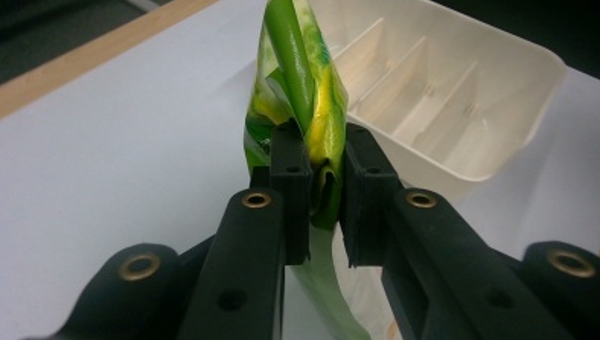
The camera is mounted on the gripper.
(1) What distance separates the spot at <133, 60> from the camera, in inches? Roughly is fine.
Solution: The camera is 15in from the spot at <133, 60>.
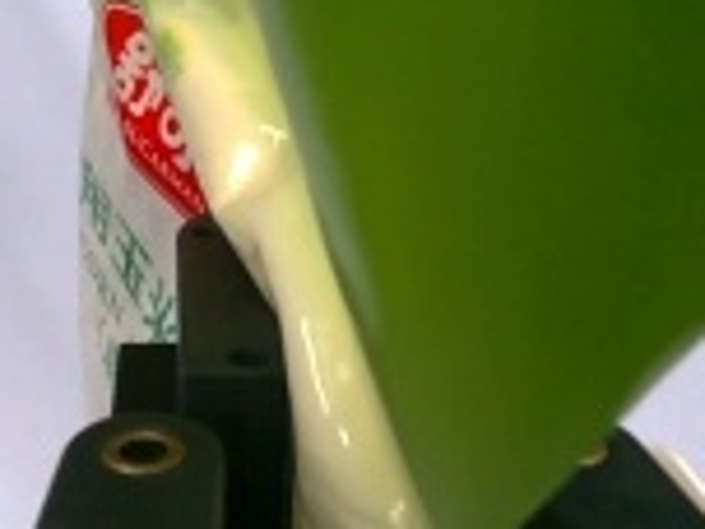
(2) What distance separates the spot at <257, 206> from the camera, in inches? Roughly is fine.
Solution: The camera is 3in from the spot at <257, 206>.
